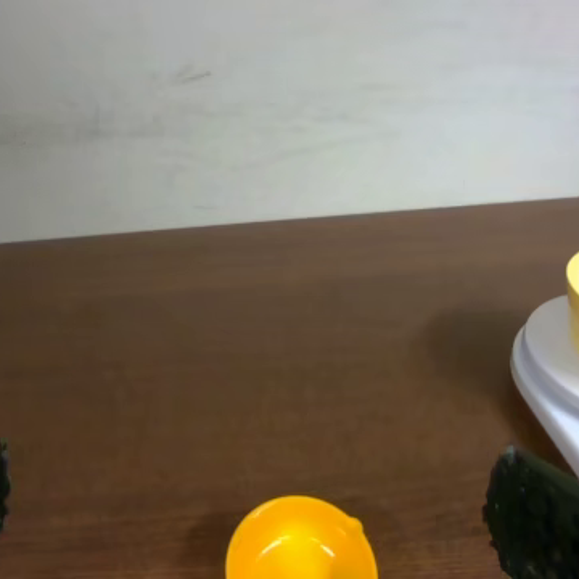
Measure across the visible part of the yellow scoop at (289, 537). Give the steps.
Actual span: about 5.9 cm
Endpoints: (232, 537), (365, 537)
Apparent span = 365 - 232 = 133 px
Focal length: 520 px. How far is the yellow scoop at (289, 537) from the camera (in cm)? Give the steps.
Distance from the camera = focal length * actual span / apparent span = 520 * 5.9 / 133 = 23.1 cm
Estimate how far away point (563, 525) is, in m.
0.076
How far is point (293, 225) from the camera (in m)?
0.612
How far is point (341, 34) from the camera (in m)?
0.525
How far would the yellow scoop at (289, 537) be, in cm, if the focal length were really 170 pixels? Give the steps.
Distance from the camera = focal length * actual span / apparent span = 170 * 5.9 / 133 = 7.5 cm
